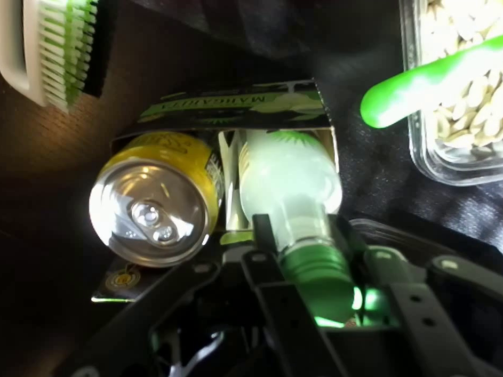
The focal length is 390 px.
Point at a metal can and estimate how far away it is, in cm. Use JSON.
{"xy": [158, 188], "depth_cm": 16.7}
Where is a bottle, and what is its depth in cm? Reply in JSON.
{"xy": [290, 185], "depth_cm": 16.4}
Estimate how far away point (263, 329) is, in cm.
9.2
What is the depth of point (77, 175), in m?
0.348
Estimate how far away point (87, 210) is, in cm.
36.5
